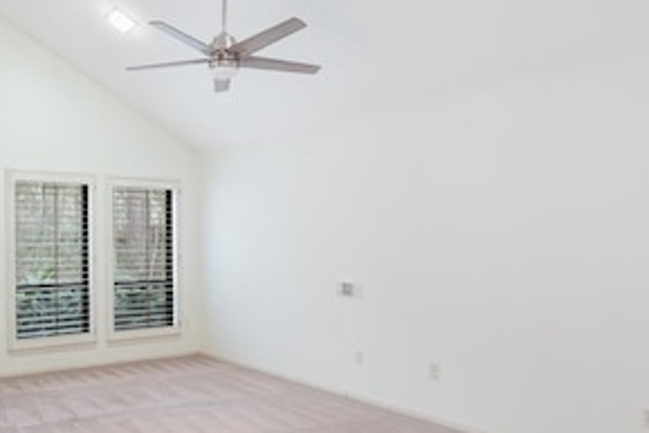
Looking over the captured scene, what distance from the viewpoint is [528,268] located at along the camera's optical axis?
483 cm

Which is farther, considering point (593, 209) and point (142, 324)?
point (142, 324)

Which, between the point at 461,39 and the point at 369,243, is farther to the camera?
the point at 369,243

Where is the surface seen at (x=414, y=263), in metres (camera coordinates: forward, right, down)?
(5.49, 0.68, 0.40)

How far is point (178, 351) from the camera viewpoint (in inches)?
291

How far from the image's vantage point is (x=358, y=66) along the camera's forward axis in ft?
17.0

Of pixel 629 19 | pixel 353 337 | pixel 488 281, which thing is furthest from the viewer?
pixel 353 337

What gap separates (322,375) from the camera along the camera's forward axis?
20.3ft

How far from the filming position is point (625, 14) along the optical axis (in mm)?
4166

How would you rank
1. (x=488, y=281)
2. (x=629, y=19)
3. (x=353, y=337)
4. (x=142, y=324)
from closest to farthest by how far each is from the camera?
(x=629, y=19) < (x=488, y=281) < (x=353, y=337) < (x=142, y=324)

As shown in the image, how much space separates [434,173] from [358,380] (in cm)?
197

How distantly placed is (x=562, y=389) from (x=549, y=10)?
2.43m

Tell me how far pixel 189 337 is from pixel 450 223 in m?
3.73

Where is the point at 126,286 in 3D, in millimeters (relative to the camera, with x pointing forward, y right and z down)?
(6968, -2301, 812)

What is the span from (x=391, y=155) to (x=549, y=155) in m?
1.31

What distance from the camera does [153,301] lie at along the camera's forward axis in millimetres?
7248

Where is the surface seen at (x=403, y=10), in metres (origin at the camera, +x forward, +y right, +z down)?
(4.41, 0.46, -1.34)

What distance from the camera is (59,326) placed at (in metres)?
6.32

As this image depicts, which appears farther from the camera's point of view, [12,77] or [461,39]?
[12,77]

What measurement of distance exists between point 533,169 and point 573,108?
1.51 ft

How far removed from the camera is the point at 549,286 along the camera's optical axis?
4.73 meters

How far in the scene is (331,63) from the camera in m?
5.21

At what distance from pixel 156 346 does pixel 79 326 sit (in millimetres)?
1025
